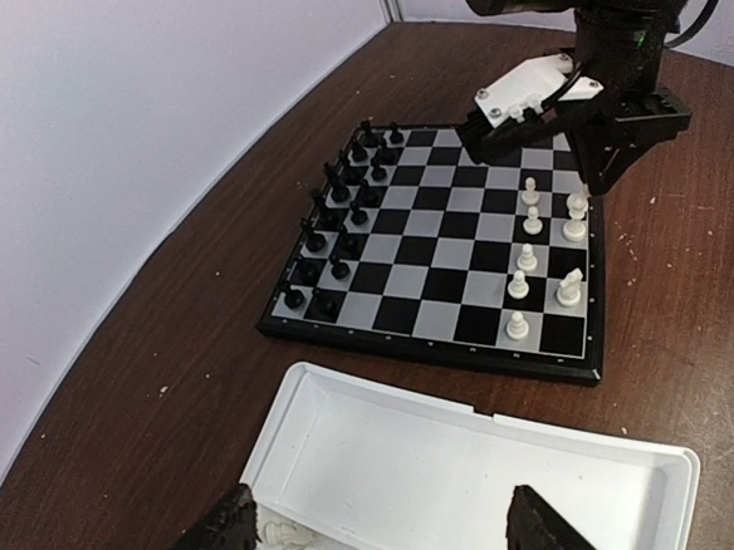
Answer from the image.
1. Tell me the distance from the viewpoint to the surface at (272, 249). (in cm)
44.0 centimeters
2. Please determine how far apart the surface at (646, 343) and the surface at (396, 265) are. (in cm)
21.3 centimeters
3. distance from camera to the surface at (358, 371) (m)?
0.327 meters
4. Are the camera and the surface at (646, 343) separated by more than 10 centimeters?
yes
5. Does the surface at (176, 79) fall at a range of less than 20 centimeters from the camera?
no
